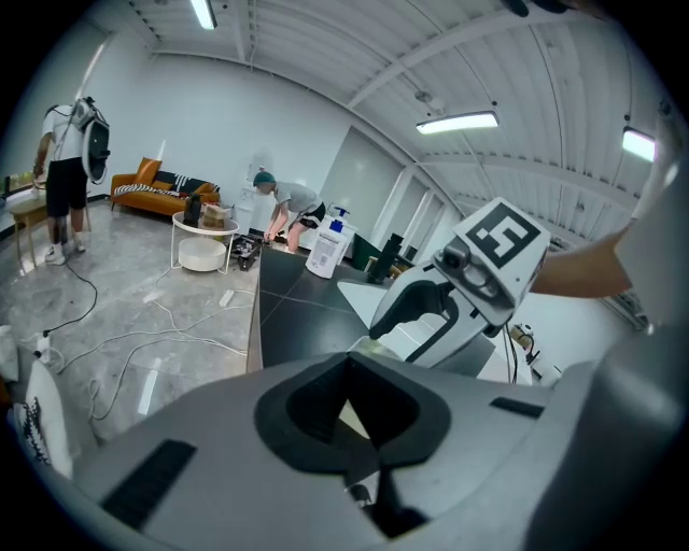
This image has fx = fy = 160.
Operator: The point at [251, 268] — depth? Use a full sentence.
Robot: Seen from the camera, the point at [251, 268] lies at a depth of 1.60 metres.
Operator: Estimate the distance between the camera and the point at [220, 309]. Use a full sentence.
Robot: Looking through the camera, the point at [220, 309] is about 0.97 metres away.
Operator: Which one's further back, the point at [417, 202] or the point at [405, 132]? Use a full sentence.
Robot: Between the point at [417, 202] and the point at [405, 132], the object deeper in the scene is the point at [417, 202].
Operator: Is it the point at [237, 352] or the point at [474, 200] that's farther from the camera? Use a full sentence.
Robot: Of the two, the point at [237, 352] and the point at [474, 200], the farther is the point at [474, 200].
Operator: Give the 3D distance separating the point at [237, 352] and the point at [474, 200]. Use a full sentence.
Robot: The point at [237, 352] and the point at [474, 200] sit about 5.21 metres from each other.
